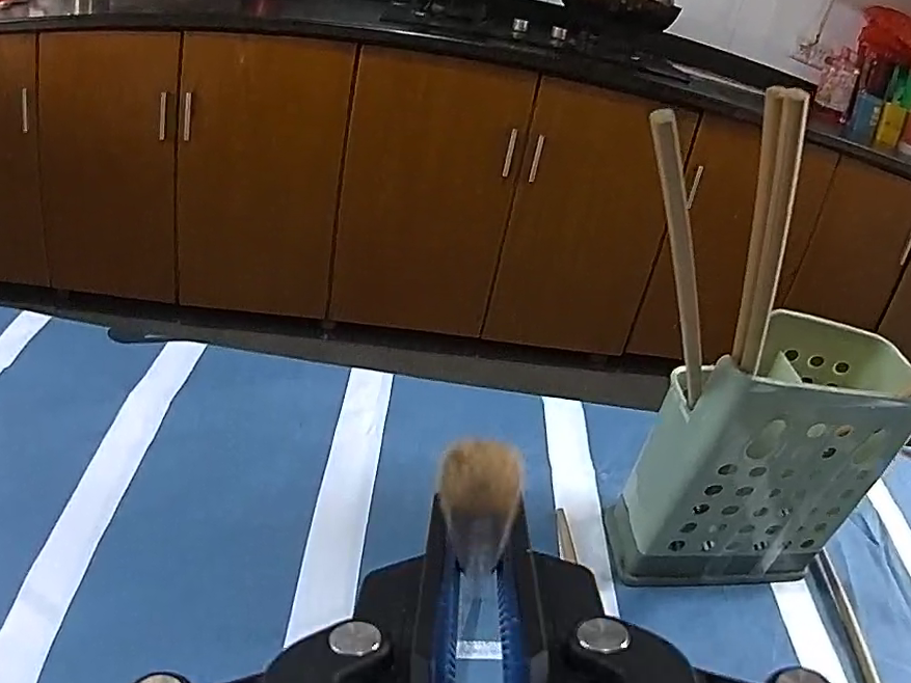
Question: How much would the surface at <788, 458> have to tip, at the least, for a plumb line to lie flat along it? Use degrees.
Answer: 5 degrees

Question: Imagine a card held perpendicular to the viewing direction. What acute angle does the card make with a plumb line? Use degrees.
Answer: 32 degrees

